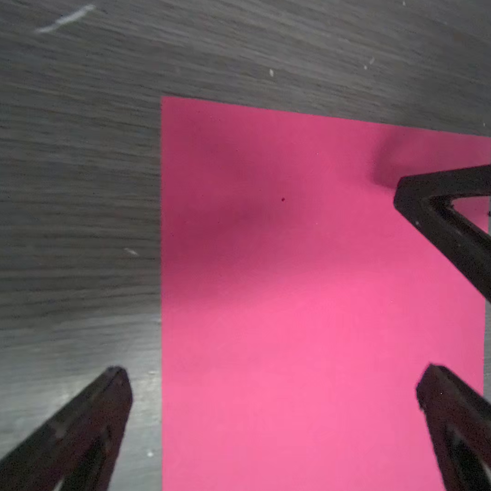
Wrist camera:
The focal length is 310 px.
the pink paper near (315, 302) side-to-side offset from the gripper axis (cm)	2.4 to the right
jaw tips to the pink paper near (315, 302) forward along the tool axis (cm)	6.1
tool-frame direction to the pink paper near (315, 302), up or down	down
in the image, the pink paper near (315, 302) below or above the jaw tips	above
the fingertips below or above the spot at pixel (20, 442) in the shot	above
